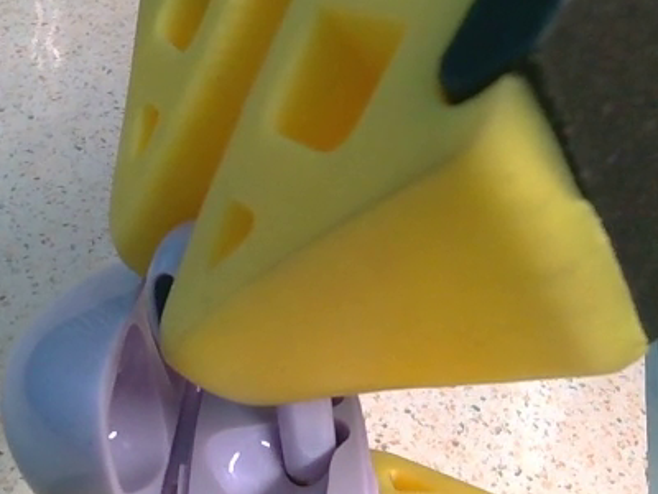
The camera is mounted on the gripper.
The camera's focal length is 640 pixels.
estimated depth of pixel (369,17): 46 mm.
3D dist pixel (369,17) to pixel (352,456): 46 mm.
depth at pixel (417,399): 284 mm.
